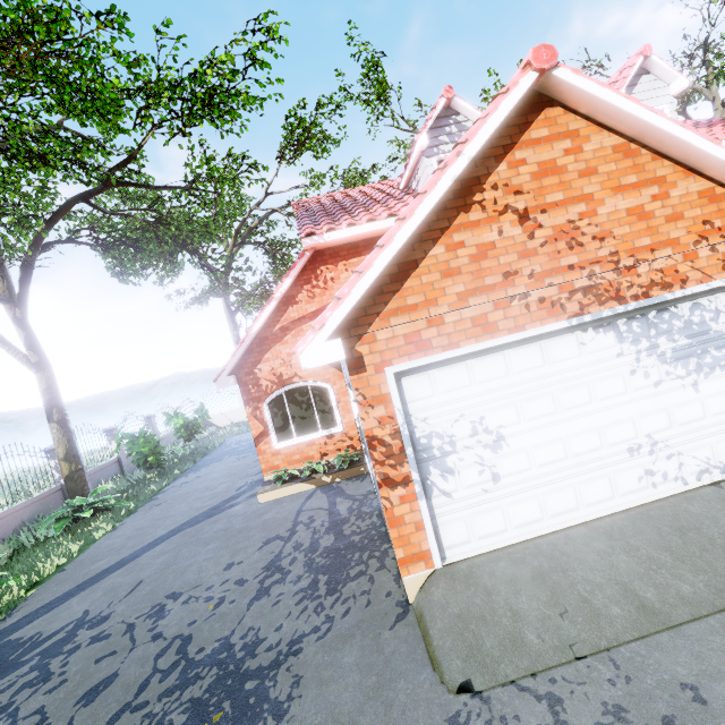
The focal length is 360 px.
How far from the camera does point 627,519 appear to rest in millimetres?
4500

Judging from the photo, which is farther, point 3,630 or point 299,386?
point 299,386

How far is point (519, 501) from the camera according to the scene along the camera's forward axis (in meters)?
4.66

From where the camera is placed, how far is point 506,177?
4438 millimetres

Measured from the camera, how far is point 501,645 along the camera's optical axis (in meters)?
3.50

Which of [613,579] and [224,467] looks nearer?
[613,579]

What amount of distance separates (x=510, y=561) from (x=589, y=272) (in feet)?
12.0

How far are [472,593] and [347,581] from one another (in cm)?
196

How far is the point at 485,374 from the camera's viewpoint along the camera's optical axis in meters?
4.59

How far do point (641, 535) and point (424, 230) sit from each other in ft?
14.4

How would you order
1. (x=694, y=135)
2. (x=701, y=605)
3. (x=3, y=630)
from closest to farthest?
(x=701, y=605)
(x=694, y=135)
(x=3, y=630)

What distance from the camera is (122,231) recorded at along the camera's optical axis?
530 inches

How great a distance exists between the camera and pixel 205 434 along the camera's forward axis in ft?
79.2

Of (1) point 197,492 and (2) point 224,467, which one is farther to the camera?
(2) point 224,467

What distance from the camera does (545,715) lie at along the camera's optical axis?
290cm

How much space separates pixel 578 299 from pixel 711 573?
317 cm

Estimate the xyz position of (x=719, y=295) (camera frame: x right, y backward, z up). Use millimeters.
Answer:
(4749, -4816, 896)

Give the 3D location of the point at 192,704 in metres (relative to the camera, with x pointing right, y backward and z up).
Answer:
(-1.81, -3.84, -3.62)

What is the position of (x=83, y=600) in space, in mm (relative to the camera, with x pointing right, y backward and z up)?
(-5094, -6613, -4350)

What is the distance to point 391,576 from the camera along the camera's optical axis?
5.09 meters

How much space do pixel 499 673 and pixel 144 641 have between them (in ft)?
15.6

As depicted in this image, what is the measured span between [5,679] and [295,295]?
867cm

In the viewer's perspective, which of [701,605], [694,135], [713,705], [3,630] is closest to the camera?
[713,705]
